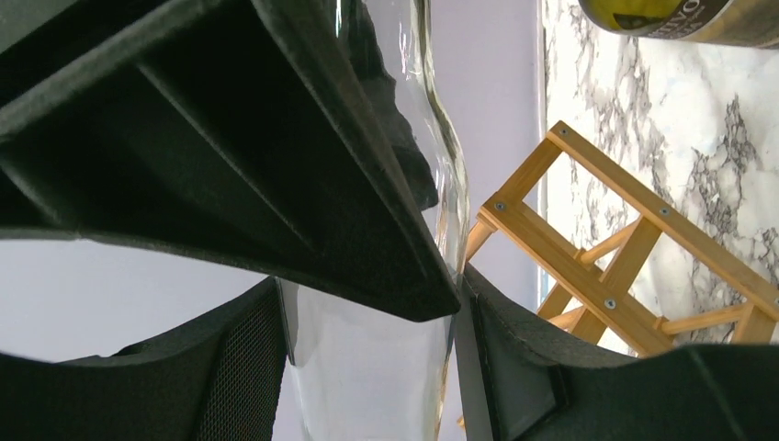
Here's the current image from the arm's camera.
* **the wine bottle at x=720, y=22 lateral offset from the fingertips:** 0.194 m right
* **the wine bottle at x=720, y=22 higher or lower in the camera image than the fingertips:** higher
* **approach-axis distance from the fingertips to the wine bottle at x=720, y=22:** 0.148 m
